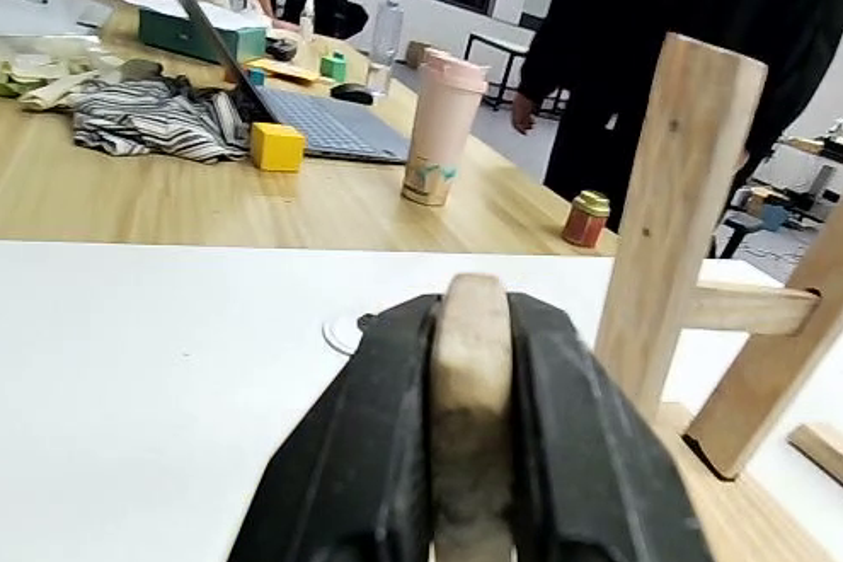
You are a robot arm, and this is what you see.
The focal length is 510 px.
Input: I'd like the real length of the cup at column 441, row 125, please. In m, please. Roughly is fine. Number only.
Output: 0.18
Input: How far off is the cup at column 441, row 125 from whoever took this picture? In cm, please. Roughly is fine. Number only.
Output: 62
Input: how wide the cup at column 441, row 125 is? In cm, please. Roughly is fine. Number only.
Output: 7
